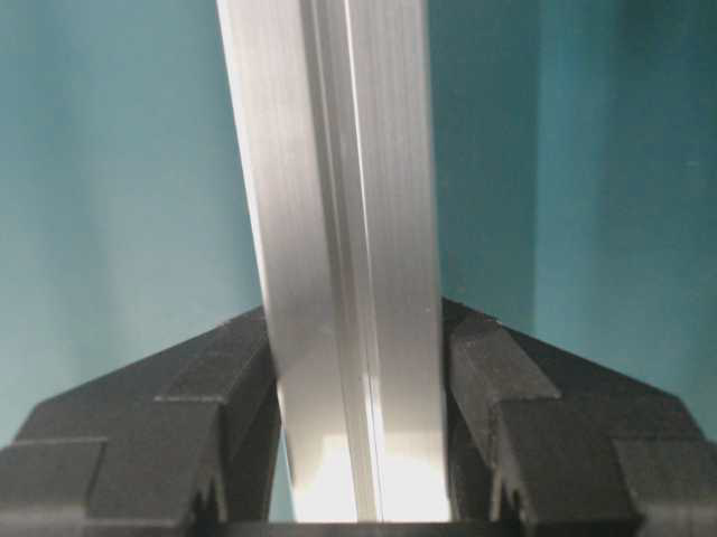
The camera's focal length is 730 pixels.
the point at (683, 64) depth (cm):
21.7
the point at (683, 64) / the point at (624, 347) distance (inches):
3.7
